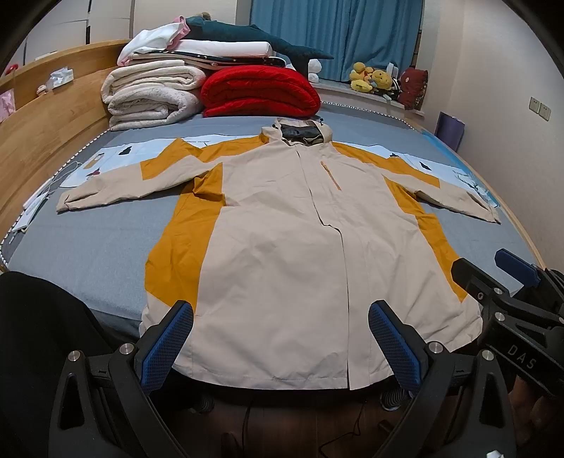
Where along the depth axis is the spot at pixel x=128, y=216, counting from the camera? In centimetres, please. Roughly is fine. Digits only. 40
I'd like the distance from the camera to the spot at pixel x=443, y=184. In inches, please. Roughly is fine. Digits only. 25
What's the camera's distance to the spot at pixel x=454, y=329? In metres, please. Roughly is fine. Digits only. 0.27
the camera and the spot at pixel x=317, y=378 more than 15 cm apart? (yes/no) yes
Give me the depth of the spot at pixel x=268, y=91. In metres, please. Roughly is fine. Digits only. 0.82
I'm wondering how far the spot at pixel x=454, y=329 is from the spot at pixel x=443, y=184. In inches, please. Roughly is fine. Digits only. 23
